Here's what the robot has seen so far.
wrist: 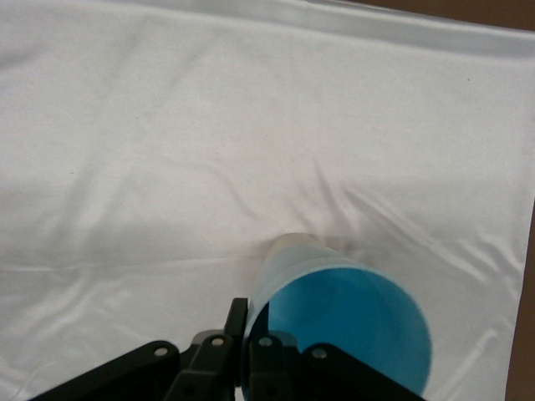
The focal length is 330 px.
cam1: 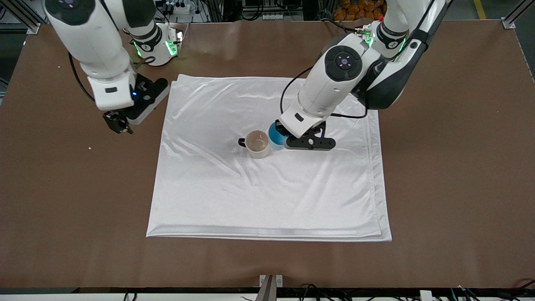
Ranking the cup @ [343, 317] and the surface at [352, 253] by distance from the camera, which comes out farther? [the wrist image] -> The farther one is the surface at [352, 253].
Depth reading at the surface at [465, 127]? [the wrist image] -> That's 49.1 centimeters.
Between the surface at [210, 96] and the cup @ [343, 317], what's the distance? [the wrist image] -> Around 32.0 centimeters, point to point.
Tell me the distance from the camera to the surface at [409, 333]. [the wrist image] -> Approximately 15.1 centimeters.
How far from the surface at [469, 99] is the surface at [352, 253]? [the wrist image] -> About 29.3 centimeters, straight-line.
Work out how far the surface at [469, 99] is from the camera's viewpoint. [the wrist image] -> Close to 48.6 centimeters.
